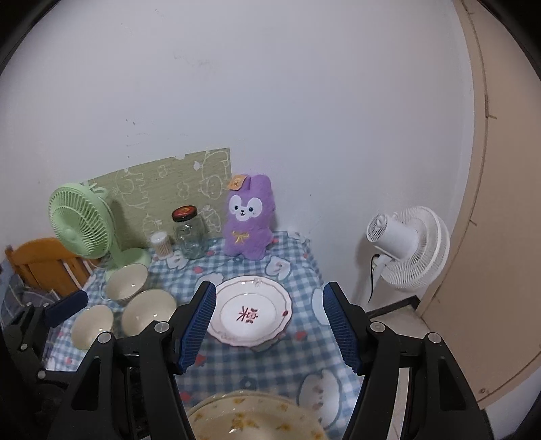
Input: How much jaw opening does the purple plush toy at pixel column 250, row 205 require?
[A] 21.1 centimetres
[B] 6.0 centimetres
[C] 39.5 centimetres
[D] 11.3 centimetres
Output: D
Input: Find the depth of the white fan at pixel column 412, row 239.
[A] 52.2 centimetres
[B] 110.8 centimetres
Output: A
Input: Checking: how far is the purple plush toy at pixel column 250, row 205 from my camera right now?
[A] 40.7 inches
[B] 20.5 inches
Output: B
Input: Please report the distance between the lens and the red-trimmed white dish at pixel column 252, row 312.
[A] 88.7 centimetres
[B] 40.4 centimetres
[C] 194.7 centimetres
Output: B
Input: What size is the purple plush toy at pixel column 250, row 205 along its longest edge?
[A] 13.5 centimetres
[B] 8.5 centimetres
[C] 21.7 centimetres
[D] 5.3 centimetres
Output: C
